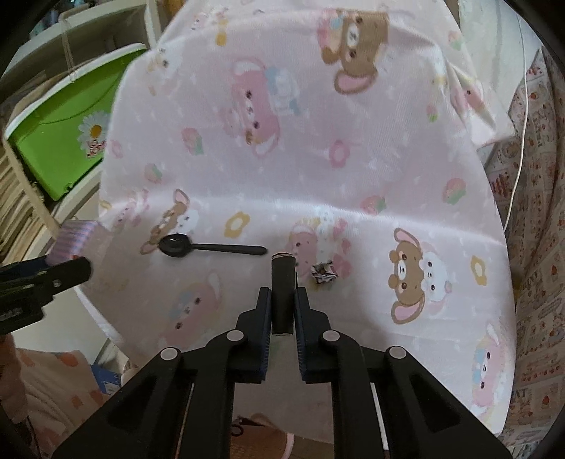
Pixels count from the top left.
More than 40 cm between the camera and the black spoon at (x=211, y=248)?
No.
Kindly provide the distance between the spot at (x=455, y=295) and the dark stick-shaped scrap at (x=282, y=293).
Straight line: 16.0 cm.
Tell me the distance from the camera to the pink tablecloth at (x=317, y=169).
Approximately 19.3 cm.
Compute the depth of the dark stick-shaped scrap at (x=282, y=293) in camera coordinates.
11.8 cm or so.
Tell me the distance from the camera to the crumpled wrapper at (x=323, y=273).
The depth is 16.9 cm.
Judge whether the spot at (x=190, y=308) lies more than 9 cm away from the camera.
Yes.
